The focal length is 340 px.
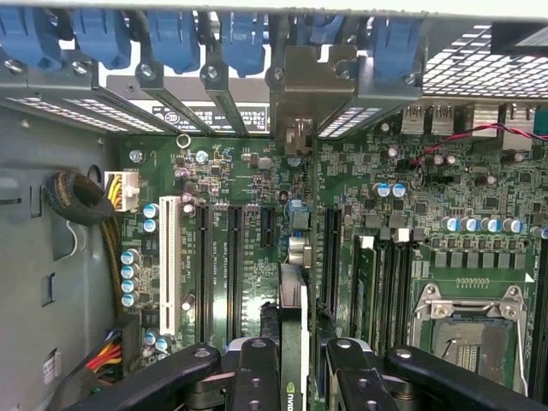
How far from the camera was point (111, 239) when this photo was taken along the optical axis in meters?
0.21

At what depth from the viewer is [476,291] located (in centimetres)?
22.1

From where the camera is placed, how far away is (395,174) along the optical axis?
0.21m

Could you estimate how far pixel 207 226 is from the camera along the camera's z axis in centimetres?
21.4

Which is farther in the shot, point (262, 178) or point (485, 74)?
point (262, 178)

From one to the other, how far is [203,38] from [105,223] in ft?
0.48

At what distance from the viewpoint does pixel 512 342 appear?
22.4 cm

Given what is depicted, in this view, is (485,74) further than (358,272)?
No

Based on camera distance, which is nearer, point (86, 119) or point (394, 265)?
point (86, 119)

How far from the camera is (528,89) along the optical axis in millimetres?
160

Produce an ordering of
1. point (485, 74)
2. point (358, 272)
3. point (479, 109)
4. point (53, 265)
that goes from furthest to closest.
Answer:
1. point (358, 272)
2. point (479, 109)
3. point (53, 265)
4. point (485, 74)

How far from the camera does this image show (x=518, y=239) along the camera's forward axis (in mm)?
219

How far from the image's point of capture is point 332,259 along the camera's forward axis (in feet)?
0.71

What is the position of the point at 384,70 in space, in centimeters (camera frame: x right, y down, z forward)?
(3.2, -4.1, 9.8)

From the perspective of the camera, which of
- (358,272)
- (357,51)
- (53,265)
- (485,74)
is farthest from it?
(358,272)

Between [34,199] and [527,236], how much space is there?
283 mm

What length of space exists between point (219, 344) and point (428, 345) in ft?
0.46

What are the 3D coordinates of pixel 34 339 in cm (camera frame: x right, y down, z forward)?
(-10.8, 5.9, 15.1)

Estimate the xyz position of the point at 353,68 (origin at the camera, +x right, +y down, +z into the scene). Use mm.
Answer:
(25, -44, 103)

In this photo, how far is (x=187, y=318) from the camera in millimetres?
220

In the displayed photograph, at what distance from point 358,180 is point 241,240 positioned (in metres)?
0.08

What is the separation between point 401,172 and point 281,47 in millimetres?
140

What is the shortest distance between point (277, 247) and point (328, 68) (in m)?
0.13
